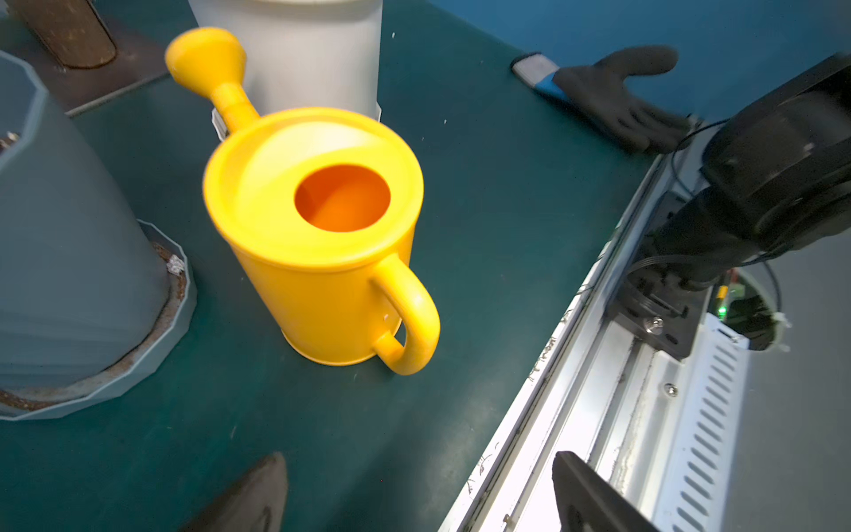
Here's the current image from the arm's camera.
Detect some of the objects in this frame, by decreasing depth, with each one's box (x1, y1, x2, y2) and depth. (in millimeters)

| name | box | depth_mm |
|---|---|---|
| black work glove | [512, 46, 691, 153] | 381 |
| white plant pot | [189, 0, 382, 119] | 201 |
| yellow watering can | [166, 28, 440, 375] | 152 |

